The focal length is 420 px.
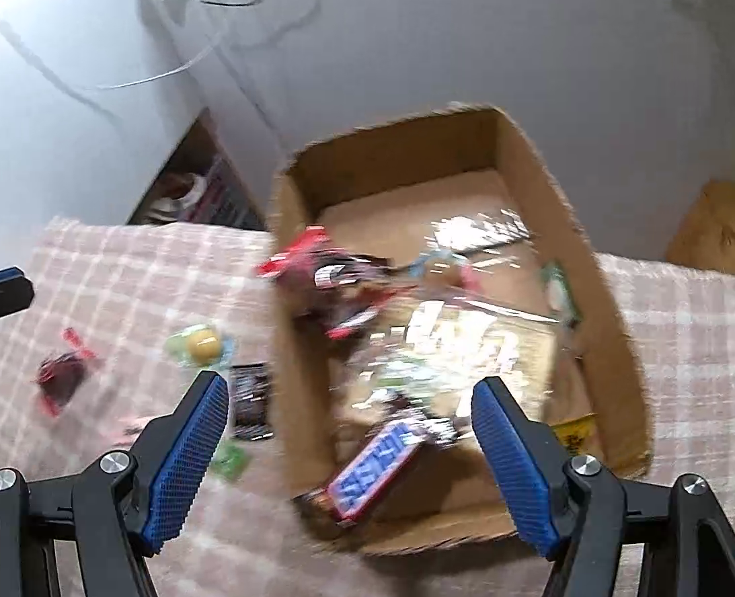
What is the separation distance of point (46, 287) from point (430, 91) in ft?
1.968

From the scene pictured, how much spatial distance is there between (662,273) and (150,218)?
33.58 inches

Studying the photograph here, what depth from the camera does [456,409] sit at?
19.9 centimetres

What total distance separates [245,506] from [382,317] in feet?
0.488

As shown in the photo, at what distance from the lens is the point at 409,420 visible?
19.2 cm

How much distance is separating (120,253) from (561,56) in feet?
1.986

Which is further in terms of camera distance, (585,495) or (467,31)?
(467,31)

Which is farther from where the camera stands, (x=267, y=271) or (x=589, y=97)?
(x=589, y=97)

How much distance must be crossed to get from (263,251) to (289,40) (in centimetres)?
43.0

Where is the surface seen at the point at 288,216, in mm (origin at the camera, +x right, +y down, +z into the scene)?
(-53, -55, 271)

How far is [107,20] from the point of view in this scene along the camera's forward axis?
1.439 ft

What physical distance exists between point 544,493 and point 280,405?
148mm

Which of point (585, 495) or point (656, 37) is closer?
point (585, 495)

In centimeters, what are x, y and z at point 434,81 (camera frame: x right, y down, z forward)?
(10.5, -32.7, 56.2)

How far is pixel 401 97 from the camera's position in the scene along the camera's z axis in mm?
606

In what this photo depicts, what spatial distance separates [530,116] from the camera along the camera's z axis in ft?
1.860

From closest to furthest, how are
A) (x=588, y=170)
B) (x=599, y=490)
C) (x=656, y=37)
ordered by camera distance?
(x=599, y=490) → (x=656, y=37) → (x=588, y=170)

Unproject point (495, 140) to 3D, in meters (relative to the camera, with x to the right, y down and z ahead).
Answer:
(0.099, -0.118, 0.289)

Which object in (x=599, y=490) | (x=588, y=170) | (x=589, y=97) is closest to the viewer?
(x=599, y=490)

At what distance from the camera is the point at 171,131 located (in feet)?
2.122

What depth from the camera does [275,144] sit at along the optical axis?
777 mm

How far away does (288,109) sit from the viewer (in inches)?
26.95

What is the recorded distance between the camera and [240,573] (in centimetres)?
20.9
